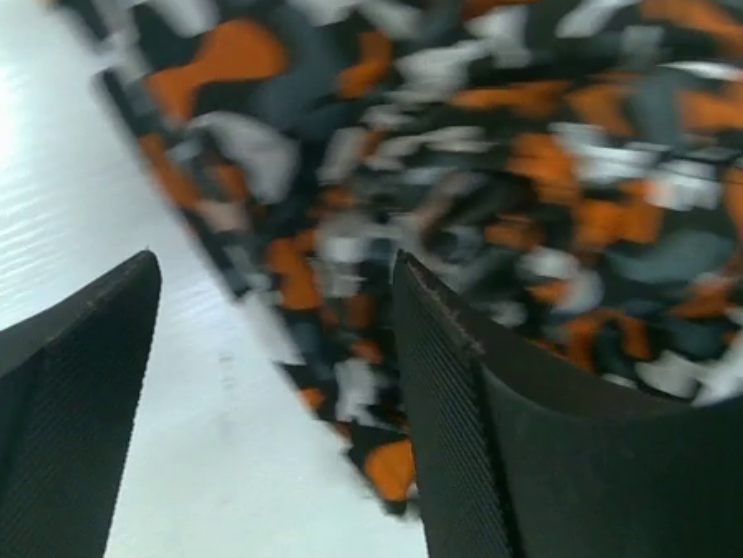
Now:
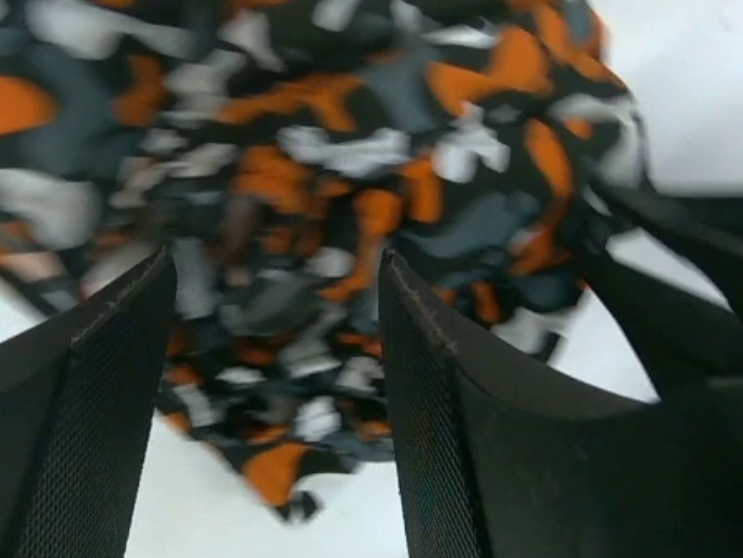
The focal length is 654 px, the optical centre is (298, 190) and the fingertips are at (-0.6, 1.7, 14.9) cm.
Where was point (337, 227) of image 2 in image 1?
[559, 230]
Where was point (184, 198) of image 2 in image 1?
[402, 174]
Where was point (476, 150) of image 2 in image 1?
[693, 182]
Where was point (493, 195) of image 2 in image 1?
[696, 231]
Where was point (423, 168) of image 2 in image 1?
[640, 190]
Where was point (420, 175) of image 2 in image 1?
[635, 195]
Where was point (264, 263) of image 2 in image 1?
[467, 252]
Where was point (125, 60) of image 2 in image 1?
[355, 36]
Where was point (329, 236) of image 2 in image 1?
[552, 237]
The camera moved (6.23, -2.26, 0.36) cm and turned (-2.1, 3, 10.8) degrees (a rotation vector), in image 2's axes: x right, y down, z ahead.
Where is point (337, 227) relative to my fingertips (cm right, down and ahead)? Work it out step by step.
Match in image 1: (559, 230)
Lens distortion: small
Without the rotation = (559, 230) rotated by (2.1, -3, -10.8) degrees = (521, 160)
Disparity in x = 521 − 337 = 184 px
Pixels from centre = 521 − 298 = 223 px
Depth = (focal length × move right − pixels from centre × move ahead) / disparity = (654 × 6.23 − 223 × 0.36) / 184 = (4074.42 − 80.28) / 184 = 3994.14 / 184 = 21.7 cm
Right of the camera = (x − centre x) × depth / focal length = (337 − 298) × 21.7 / 654 = 1.3 cm
Down from the camera = (y − centre y) × depth / focal length = (227 − 190) × 21.7 / 654 = 1.2 cm
From the fingertips = (right, down, depth) − fingertips = (1.3, 1.2, 21.7) − (-0.6, 1.7, 14.9) = (1.9, -0.5, 6.8) cm
Would the fingertips close on that exact spot? no
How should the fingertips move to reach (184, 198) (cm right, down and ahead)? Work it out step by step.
Match in image 1: (402, 174)
Lens distortion: small
Without the rotation = (402, 174) rotated by (2.1, -3, -10.8) degrees = (360, 134)
Disparity in x = 360 − 184 = 176 px
Pixels from centre = 360 − 298 = 62 px
Depth = (focal length × move right − pixels from centre × move ahead) / disparity = (654 × 6.23 − 62 × 0.36) / 176 = (4074.42 − 22.32) / 176 = 4052.1 / 176 = 23.0 cm
Right of the camera = (x − centre x) × depth / focal length = (184 − 298) × 23.0 / 654 = -4.0 cm
Down from the camera = (y − centre y) × depth / focal length = (198 − 190) × 23.0 / 654 = 0.3 cm
From the fingertips = (right, down, depth) − fingertips = (-4.0, 0.3, 23.0) − (-0.6, 1.7, 14.9) = (-3.4, -1.4, 8.1) cm
Would the fingertips close on that exact spot? no
